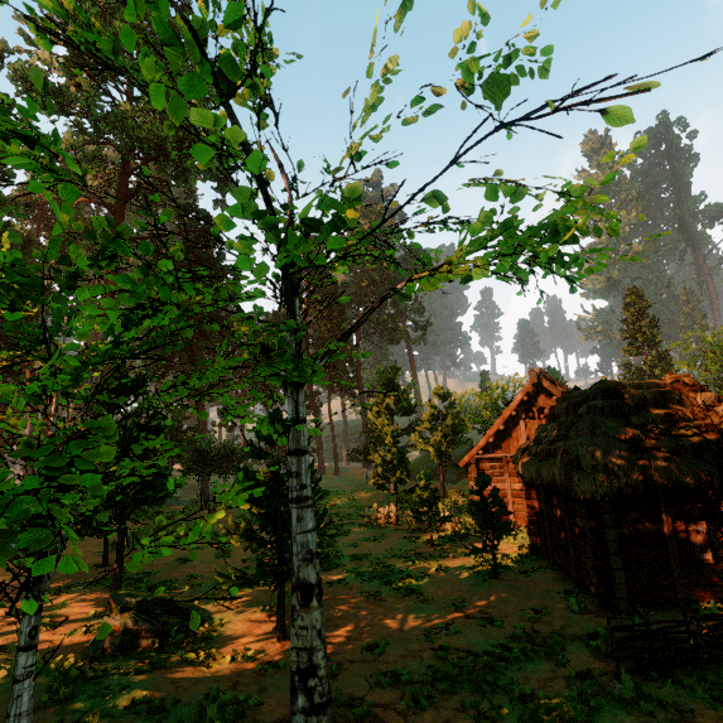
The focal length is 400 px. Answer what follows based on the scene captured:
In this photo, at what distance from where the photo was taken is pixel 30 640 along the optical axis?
440 centimetres

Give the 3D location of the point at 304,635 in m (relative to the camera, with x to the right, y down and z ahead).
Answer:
(-0.91, 4.46, 6.47)

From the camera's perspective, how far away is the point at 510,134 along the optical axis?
755 cm

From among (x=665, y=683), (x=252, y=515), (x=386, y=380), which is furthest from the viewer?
(x=386, y=380)

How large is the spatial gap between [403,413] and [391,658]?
1102 inches

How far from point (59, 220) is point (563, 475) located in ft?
43.1

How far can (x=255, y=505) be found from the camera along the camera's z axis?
1099 cm

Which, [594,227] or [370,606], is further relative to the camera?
[370,606]

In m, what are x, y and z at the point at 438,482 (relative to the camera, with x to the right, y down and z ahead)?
(8.92, 13.96, 45.48)

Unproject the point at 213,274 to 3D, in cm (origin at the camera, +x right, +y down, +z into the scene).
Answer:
(-1463, -860, 4134)

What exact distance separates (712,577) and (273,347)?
45.8 feet

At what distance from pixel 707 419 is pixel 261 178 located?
47.0 feet

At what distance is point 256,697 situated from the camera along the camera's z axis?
781cm

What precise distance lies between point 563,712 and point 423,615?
18.7 ft

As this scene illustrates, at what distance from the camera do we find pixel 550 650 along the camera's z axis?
9.32 m

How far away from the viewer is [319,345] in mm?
60171

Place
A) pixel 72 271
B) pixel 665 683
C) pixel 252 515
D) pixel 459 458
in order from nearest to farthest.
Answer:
1. pixel 72 271
2. pixel 665 683
3. pixel 252 515
4. pixel 459 458

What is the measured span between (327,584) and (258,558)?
6.34 m

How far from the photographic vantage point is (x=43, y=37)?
5.70 m

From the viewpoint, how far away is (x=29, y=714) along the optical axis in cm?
431

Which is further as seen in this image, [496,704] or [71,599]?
[71,599]

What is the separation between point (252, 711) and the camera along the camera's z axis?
24.8 ft
